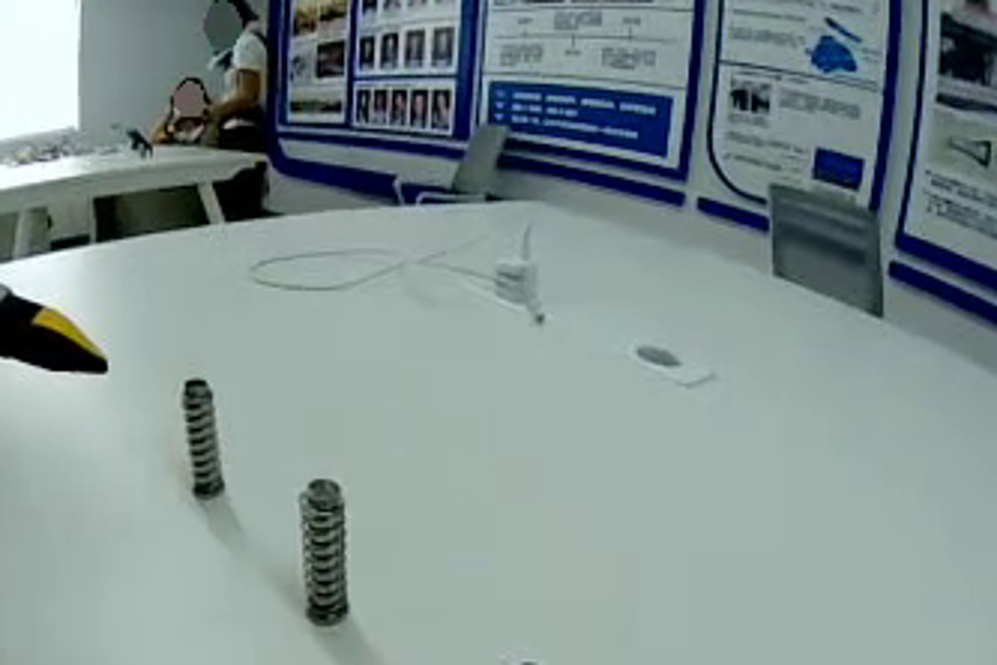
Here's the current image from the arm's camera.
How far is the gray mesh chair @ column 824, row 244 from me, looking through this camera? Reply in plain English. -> In camera coordinates, the gray mesh chair @ column 824, row 244 has a depth of 1231 millimetres.
